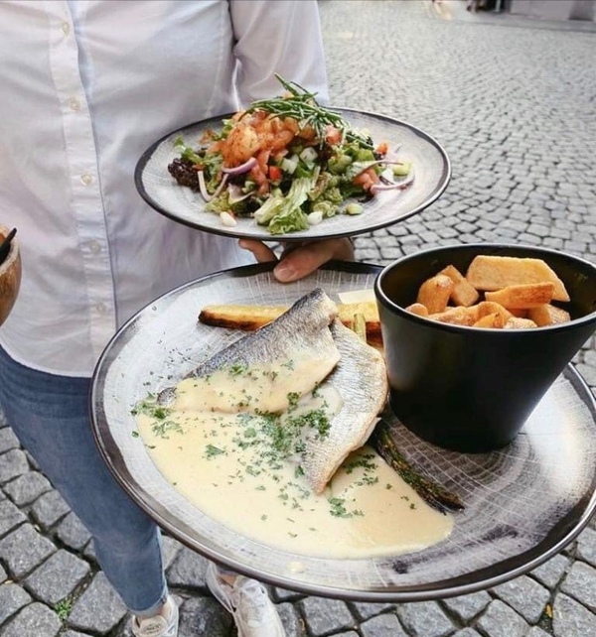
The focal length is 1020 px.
- For the salad plate at (329, 227) and the potato wedge at (513, 274), which is farther from the camera?
1: the salad plate
2: the potato wedge
- 1
- Tell me which of the point at (305, 489) and the point at (115, 169) is more distant from the lens.
1: the point at (115, 169)
2: the point at (305, 489)
- 1
- From this vantage point, how far off is the point at (19, 60)?
1: 16.9 inches
2: 29.3 inches
- 2
- In this photo, does the point at (191, 301) lie less than 16 inches from the point the shot was taken from?
1: No
2: Yes
- 1
